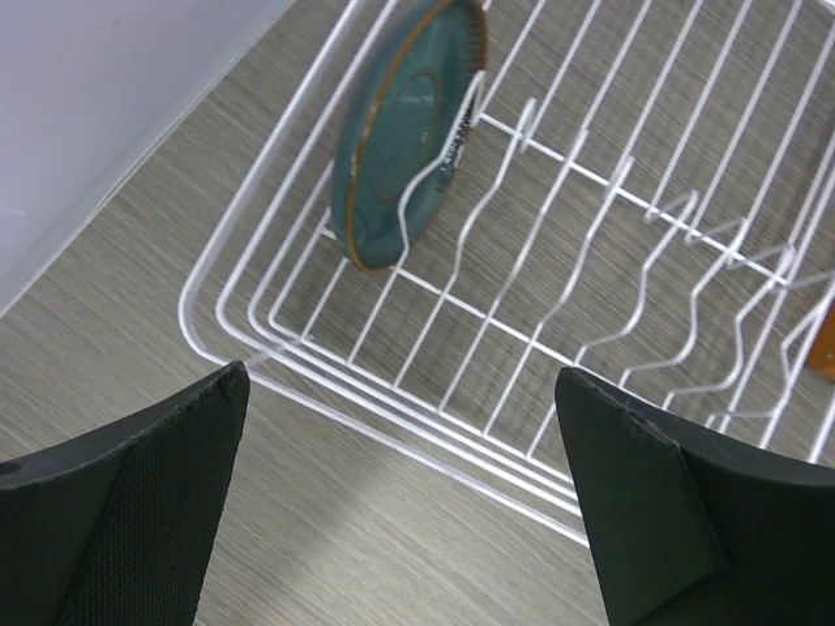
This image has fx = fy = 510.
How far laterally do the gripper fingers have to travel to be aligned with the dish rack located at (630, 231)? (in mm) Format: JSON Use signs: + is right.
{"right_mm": 144}
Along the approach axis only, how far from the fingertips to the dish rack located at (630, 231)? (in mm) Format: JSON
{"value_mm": 174}
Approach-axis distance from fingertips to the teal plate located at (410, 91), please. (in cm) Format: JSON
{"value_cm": 15.1}
